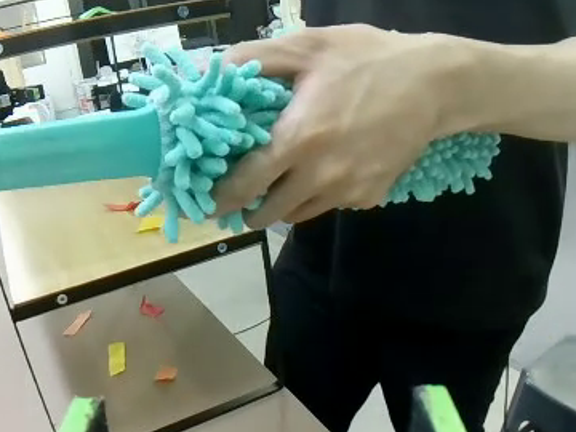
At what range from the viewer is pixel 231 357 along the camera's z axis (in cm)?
58.1

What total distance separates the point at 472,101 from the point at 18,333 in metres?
0.632

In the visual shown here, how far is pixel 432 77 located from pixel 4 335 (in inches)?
25.47

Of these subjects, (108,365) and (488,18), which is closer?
(488,18)

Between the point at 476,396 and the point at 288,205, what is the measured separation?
0.498 meters

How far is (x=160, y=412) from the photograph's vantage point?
0.510 meters

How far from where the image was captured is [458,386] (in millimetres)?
644

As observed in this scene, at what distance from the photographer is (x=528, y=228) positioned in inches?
21.20

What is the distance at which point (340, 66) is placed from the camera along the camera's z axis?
26.1 cm

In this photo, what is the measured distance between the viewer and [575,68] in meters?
0.308

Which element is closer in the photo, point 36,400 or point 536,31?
point 536,31

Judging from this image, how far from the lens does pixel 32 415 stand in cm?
52.7

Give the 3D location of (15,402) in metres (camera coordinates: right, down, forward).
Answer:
(-0.285, 0.198, 0.548)

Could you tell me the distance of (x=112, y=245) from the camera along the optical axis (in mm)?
478

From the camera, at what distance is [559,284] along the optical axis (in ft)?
7.005

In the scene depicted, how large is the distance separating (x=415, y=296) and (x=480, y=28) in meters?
0.276

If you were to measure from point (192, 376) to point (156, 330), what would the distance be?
0.114 meters

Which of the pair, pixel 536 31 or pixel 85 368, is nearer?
pixel 536 31

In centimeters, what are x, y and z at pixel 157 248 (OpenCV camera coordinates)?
(-10.3, 2.6, 45.5)

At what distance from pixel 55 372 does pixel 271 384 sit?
253 millimetres

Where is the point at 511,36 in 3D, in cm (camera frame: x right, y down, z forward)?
(19.3, -15.2, 45.9)
